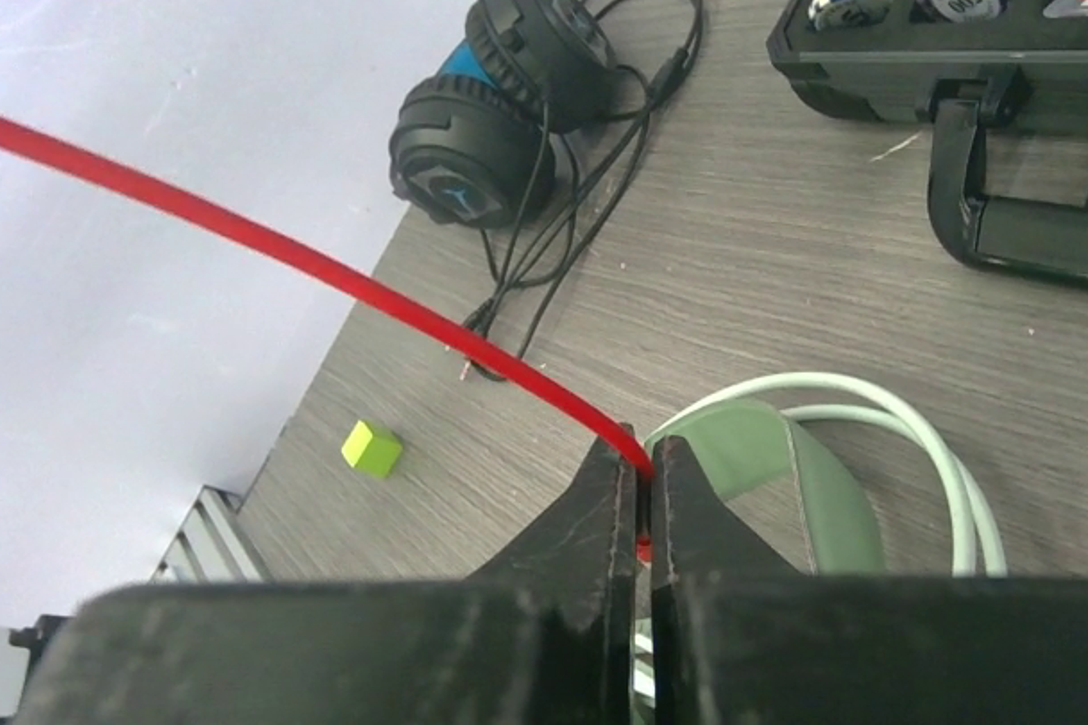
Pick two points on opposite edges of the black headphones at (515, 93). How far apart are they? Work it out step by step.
Actual span ≈ 16.4 cm
Opposite edges: (429, 214), (580, 3)
Apparent span = sqrt((580 - 429)^2 + (214 - 3)^2) = 259 px
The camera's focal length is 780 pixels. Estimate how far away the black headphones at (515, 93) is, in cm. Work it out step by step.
Distance = focal length * actual span / apparent span = 780 * 16.4 / 259 = 49.4 cm
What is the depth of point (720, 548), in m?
0.089
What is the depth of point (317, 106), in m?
0.658
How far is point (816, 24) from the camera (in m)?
0.328
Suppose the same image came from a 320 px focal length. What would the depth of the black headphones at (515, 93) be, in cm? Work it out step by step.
Distance = focal length * actual span / apparent span = 320 * 16.4 / 259 = 20.3 cm
